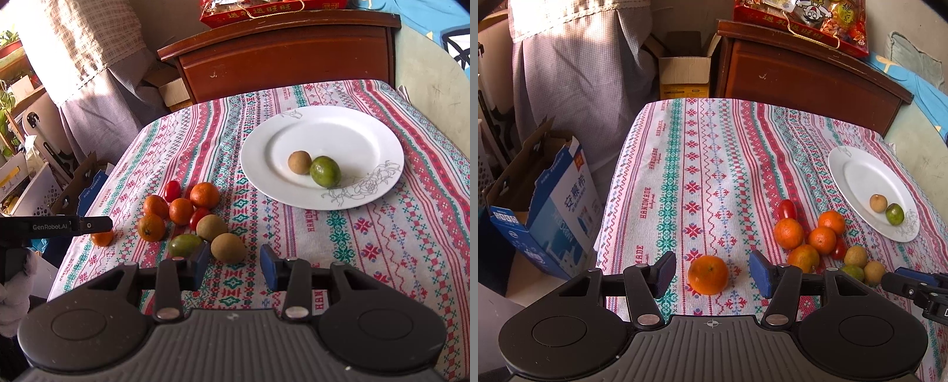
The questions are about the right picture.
What distance separates the lone tangerine located at x=709, y=274 from the wooden cabinet located at x=801, y=77? Round it. Don't use digits. sixteen inches
What distance separates the blue carton located at x=546, y=205 from point x=679, y=257? Round it. Don't use digits. twelve inches
What distance separates the plate located at x=860, y=173 from point x=850, y=48? Round it. Don't use digits. seventeen inches
What distance separates point x=591, y=196 from point x=672, y=192? Round it. Don't use digits. fifteen inches
What distance separates point x=719, y=132 from point x=658, y=247? Round it. Don't use digits. eight inches
Tell me if the plate located at x=860, y=173 is nearer to the camera than 7 inches. True or false? false
What's farther from the viewpoint: the blue carton located at x=546, y=205 or point x=658, y=247? the blue carton located at x=546, y=205
